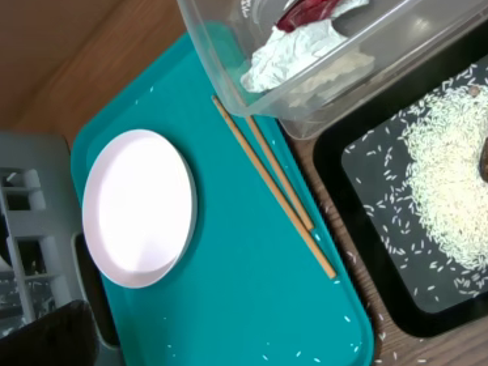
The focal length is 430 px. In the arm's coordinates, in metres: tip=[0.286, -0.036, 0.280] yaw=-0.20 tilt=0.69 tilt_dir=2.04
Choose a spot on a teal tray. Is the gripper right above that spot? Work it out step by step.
Teal tray: at (246, 333)
Where the gripper would land: (455, 241)
Gap right in the image ≈ -0.205 m
Gap up in the image ≈ -0.103 m
Image right, in the arm's axes = (cos(yaw), sin(yaw)) = (cos(-0.20), sin(-0.20)) = (0.980, -0.199)
Image up, in the arm's axes = (-sin(yaw), cos(yaw)) = (0.199, 0.980)
Move = gap right * image right + gap up * image up = -0.205 * (0.980, -0.199) + (-0.103) * (0.199, 0.980) = (-0.221, -0.060) m
Target = tip + move = (0.286, -0.036) + (-0.221, -0.060) = (0.065, -0.096) m
Length of the move = sqrt((-0.221)^2 + (-0.060)^2) = 0.229 m
Lined up (within 0.02 m)? 0.229 >= 0.02, so no
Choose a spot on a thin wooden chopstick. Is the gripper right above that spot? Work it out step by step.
Thin wooden chopstick: at (291, 216)
Where the gripper would land: (455, 241)
Gap right in the image ≈ -0.153 m
Gap up in the image ≈ 0.018 m
Image right, in the arm's axes = (cos(yaw), sin(yaw)) = (cos(-0.20), sin(-0.20)) = (0.980, -0.199)
Image up, in the arm's axes = (-sin(yaw), cos(yaw)) = (0.199, 0.980)
Move = gap right * image right + gap up * image up = -0.153 * (0.980, -0.199) + 0.018 * (0.199, 0.980) = (-0.146, 0.048) m
Target = tip + move = (0.286, -0.036) + (-0.146, 0.048) = (0.140, 0.012) m
Length of the move = sqrt((-0.146)^2 + 0.048^2) = 0.154 m
Lined up (within 0.02 m)? 0.154 >= 0.02, so no
